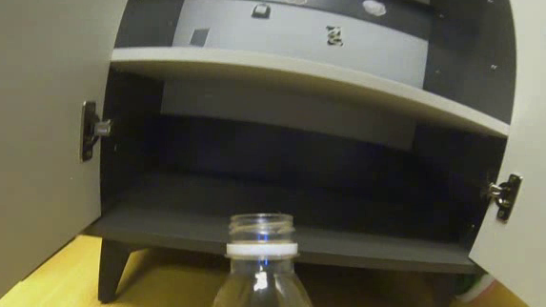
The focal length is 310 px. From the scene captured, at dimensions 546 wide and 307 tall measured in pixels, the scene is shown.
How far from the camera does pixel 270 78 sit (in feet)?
1.07

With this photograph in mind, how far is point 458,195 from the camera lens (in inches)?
13.97

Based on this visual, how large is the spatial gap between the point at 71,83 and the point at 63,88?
0.038 ft

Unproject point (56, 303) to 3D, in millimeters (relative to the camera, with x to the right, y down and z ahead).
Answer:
(-255, 176, 246)

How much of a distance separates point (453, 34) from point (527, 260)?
1.477ft

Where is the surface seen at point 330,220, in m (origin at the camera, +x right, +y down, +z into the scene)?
(0.067, 0.087, 0.342)

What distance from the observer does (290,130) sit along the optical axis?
20.55 inches

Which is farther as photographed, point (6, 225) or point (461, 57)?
point (461, 57)

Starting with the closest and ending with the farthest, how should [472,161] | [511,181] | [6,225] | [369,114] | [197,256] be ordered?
[6,225] < [511,181] < [472,161] < [197,256] < [369,114]

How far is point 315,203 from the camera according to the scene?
402mm

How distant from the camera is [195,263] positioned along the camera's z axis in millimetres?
390

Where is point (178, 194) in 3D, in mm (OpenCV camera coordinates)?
(-117, 55, 361)

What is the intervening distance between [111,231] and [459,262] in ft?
1.17

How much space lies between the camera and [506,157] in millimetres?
269

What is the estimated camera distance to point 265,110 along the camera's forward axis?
1.711 ft

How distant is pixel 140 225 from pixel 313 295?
24.3 cm

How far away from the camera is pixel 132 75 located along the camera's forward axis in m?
0.32

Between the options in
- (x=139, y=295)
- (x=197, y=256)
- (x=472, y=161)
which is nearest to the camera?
(x=139, y=295)

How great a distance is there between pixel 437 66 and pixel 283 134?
0.33 metres

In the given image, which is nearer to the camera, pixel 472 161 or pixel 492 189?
pixel 492 189

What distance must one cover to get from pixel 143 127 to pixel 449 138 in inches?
17.59

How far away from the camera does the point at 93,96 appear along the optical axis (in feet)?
0.74

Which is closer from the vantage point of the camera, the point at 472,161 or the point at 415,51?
the point at 472,161
